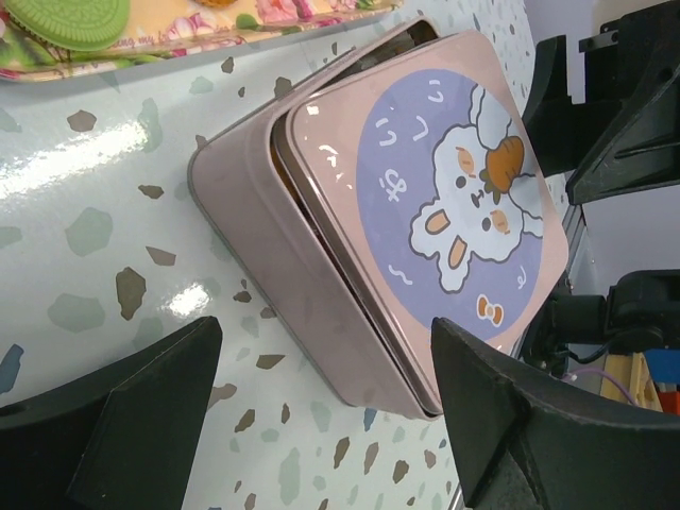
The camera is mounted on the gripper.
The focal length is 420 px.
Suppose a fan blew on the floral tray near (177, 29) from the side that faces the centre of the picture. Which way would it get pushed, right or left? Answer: Left
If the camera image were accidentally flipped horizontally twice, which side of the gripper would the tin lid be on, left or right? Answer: Right
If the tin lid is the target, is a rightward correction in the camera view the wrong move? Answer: No
